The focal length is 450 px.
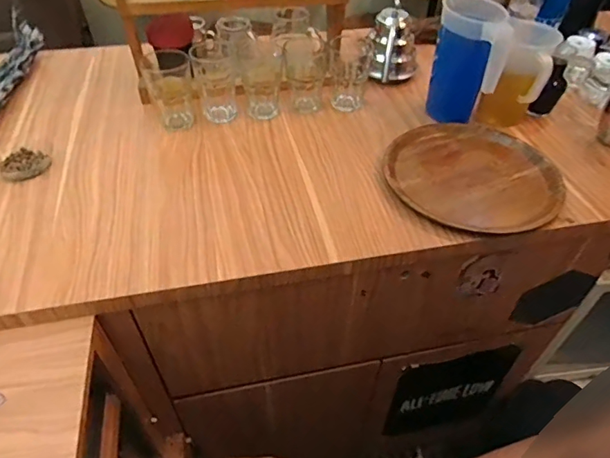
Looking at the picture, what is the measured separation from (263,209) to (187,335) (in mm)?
232

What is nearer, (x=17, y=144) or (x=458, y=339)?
(x=17, y=144)

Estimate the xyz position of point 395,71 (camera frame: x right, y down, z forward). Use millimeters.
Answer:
(202, -352, 1012)

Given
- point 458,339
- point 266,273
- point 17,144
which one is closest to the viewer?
point 266,273

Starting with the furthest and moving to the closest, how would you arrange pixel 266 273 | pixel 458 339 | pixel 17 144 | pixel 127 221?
pixel 458 339 → pixel 17 144 → pixel 127 221 → pixel 266 273

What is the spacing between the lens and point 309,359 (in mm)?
853

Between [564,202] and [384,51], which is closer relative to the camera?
[564,202]

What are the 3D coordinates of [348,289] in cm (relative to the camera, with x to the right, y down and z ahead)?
(6.9, 9.5, 71.0)

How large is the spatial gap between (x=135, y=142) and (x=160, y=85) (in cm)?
11.9

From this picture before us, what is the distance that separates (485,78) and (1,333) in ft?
2.736

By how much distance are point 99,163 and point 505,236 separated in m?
0.693

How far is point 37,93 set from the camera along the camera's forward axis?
0.937 metres

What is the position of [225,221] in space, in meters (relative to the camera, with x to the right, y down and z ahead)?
(-0.125, -0.013, 0.712)

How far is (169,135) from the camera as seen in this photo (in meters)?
0.868

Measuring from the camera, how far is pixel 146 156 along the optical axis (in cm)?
82.1

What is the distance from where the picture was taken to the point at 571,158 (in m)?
0.815

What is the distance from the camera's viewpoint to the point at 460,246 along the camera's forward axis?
0.674m

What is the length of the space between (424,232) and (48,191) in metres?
0.611

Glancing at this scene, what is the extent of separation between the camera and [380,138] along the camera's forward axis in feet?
2.871

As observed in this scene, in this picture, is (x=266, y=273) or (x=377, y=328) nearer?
(x=266, y=273)

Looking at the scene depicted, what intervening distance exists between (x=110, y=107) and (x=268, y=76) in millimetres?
336

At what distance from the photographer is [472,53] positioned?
30.70 inches

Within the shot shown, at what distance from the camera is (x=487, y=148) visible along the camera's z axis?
32.45 inches
